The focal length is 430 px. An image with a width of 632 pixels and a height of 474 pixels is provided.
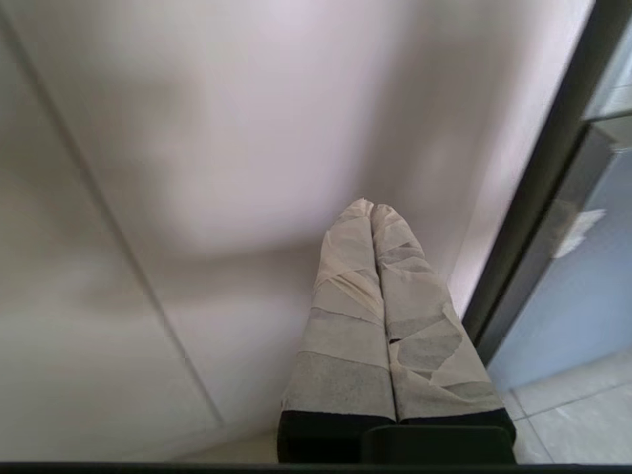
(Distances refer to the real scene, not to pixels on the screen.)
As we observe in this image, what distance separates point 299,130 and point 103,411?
582 mm

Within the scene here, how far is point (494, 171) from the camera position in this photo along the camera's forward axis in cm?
56.9

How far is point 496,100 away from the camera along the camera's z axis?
479 mm

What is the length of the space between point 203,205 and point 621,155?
0.47 meters

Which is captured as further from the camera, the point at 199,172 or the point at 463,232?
the point at 463,232

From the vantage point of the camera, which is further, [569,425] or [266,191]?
[569,425]

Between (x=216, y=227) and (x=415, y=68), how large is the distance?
0.27 m

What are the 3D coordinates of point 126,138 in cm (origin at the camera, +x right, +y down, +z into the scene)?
(-16.4, -8.5, 37.8)

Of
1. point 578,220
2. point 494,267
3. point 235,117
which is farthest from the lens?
point 494,267

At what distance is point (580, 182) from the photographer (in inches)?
21.06

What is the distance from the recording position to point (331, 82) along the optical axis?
0.40 meters

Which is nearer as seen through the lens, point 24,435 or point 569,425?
point 24,435

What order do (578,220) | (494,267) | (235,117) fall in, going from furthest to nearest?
1. (494,267)
2. (578,220)
3. (235,117)

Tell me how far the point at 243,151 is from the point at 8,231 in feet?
0.75

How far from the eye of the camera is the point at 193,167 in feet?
1.38

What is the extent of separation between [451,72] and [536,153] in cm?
24.8

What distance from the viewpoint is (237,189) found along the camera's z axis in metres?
0.46

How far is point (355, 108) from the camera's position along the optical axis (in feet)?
1.40

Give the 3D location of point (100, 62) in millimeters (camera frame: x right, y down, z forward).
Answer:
(-161, -130, 327)

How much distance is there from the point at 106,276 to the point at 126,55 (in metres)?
0.26

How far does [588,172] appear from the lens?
1.705 feet

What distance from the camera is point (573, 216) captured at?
55.7 centimetres

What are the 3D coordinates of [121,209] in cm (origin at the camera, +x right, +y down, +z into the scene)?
(-19.1, -2.7, 43.0)
